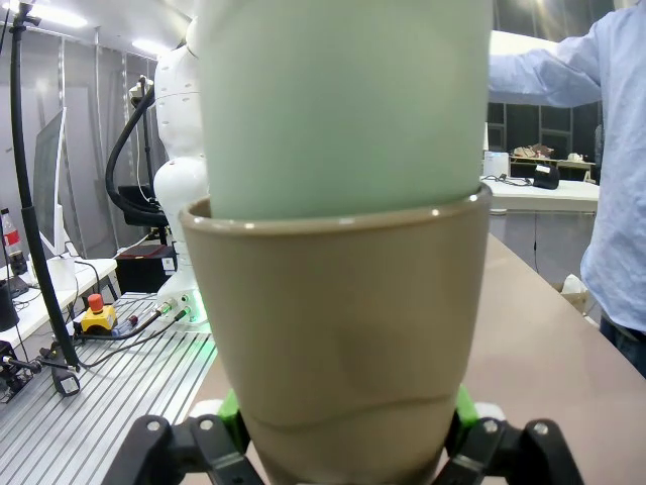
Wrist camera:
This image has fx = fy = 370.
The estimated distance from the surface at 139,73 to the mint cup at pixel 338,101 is 5.405m.
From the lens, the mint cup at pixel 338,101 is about 0.056m away.
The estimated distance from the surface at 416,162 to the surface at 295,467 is 0.081m.
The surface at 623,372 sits 0.358m from the camera.
